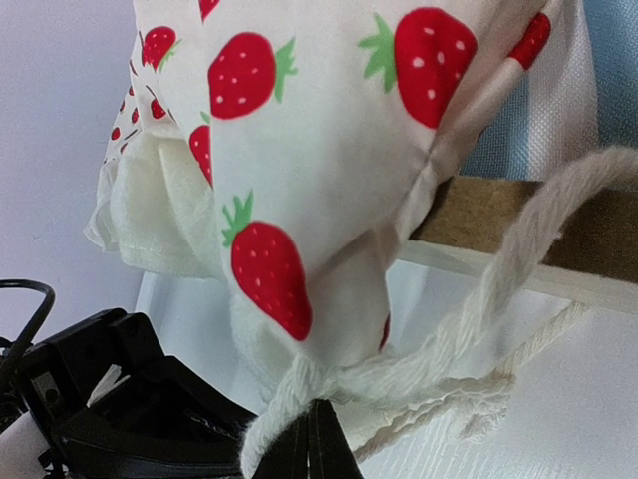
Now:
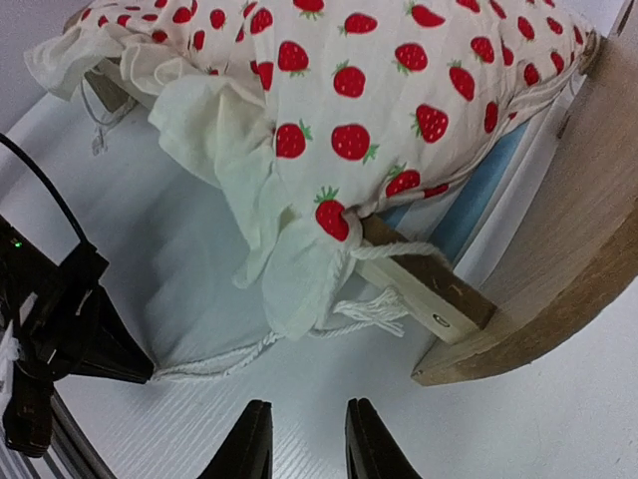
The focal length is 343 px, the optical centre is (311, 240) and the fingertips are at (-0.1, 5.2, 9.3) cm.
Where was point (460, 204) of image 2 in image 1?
[604, 42]
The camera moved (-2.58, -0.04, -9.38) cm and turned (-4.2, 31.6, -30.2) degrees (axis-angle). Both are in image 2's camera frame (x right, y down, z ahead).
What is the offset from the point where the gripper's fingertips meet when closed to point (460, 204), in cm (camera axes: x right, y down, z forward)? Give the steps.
In image 1: (604, 42)
Lens distortion: noticeable, but triangulation still works here
With the camera's turn undone = (604, 42) rotated by (4.2, -31.6, 30.2) degrees = (420, 160)
Shift in y = 160 − 204 = -44 px
Pixels from centre = 160 − 240 = -80 px
Depth = (focal length × move down − pixels from centre × move ahead) / shift = (343 × (-0.04) − (-80) × (-9.38)) / (-44) = (-13.72 − 750.4) / (-44) = -764.12 / (-44) = 17.4 cm
Right of the camera ≈ 8.0 cm
Down from the camera ≈ -2.0 cm
Offset = (right, down, depth) − fingertips = (8.0, -2.0, 17.4) − (-0.1, 5.2, 9.3) = (8.1, -7.2, 8.1) cm
Would the fingertips close on that exact spot? no
